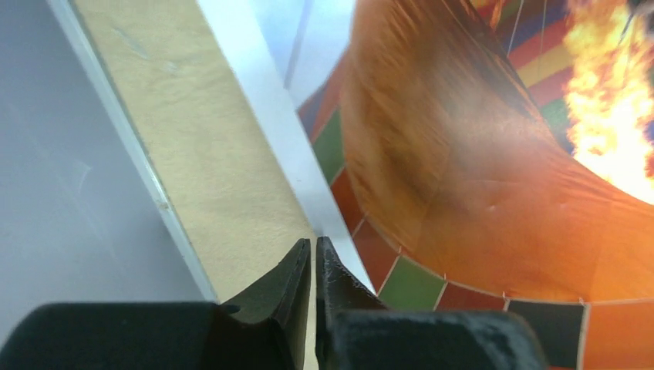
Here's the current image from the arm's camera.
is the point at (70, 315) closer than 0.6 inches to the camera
nope
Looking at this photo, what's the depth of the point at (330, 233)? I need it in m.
0.150
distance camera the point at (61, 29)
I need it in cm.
14.3
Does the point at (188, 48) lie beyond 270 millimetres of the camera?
nope
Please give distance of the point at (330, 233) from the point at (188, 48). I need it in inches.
3.7
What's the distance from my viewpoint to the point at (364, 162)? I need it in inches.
5.1
